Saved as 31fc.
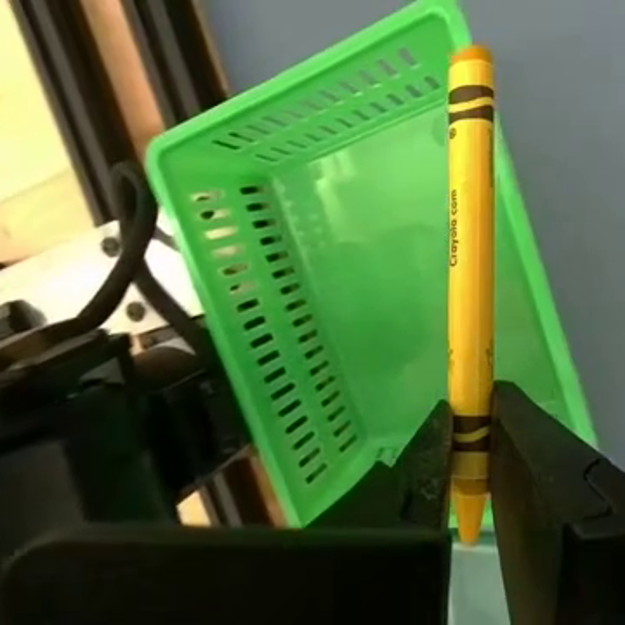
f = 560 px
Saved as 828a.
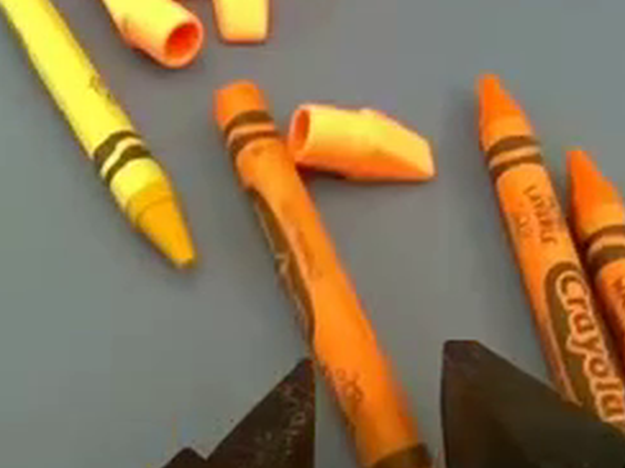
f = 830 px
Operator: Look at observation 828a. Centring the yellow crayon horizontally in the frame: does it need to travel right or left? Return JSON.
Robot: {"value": "right"}
